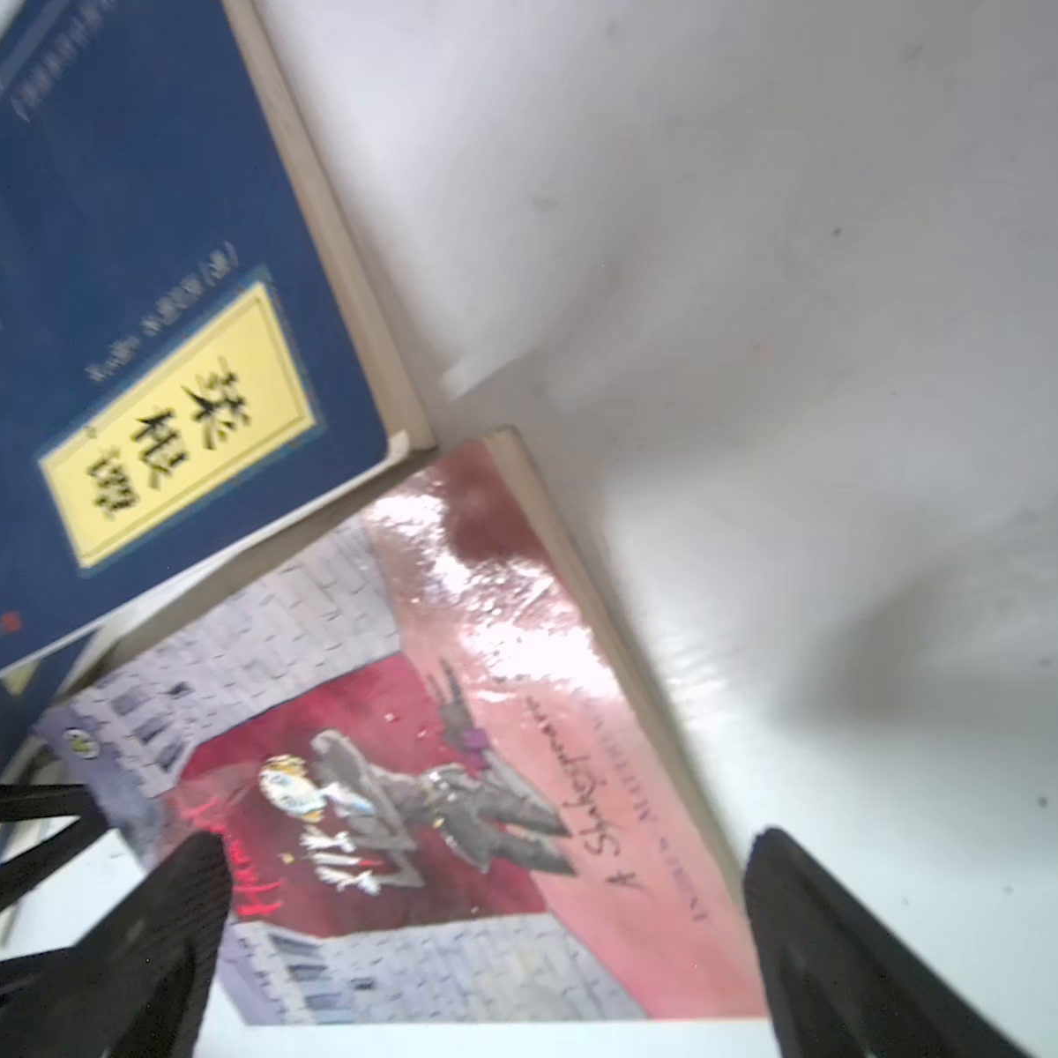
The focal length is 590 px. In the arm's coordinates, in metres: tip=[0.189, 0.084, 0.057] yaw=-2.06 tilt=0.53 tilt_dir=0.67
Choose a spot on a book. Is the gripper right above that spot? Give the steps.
Book: at (107, 332)
Going straight down, the gripper lands at: (578, 726)
Offset right in the picture ≈ -0.116 m
Offset up in the picture ≈ 0.078 m
Picture right, in the arm's axes = (cos(yaw), sin(yaw)) = (cos(-2.06), sin(-2.06)) = (-0.470, -0.883)
Picture up, in the arm's axes = (-sin(yaw), cos(yaw)) = (0.883, -0.470)
Move = offset right * picture right + offset up * picture up = -0.116 * (-0.470, -0.883) + 0.078 * (0.883, -0.470) = (0.123, 0.066) m
New position = tip + move = (0.189, 0.084) + (0.123, 0.066) = (0.312, 0.150) m
Distance to move = sqrt(0.123^2 + 0.066^2) = 0.140 m
Lined up (within 0.02 m)? 0.140 >= 0.02, so no
